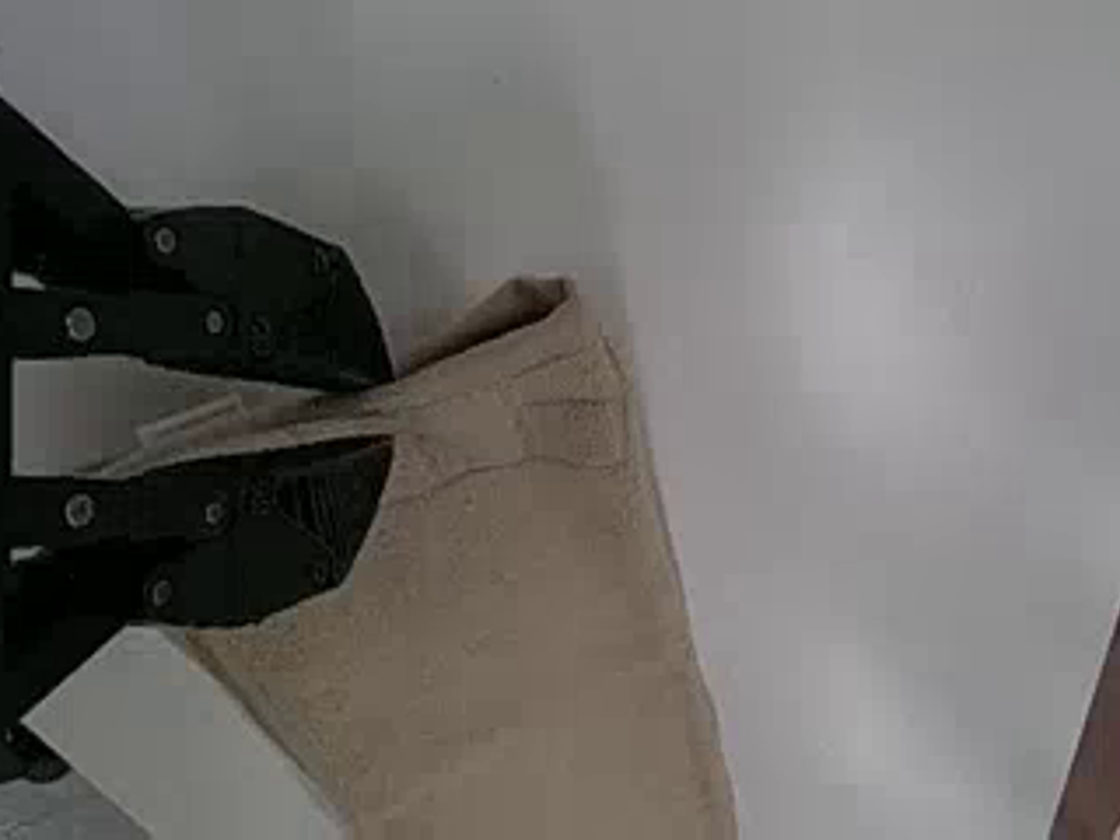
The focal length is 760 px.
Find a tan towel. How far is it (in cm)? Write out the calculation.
Pixel: (481, 694)
Edge pixels: (252, 710), (667, 541)
Size in the image = √((667 − 252)² + (710 − 541)²) = 448 px
Physical size ≈ 16.7 cm
Depth = focal length × physical size / size in the image = 760 × 16.7 / 448 = 28.3 cm
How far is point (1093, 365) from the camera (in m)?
0.42
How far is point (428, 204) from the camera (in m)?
0.22
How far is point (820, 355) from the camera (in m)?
0.32
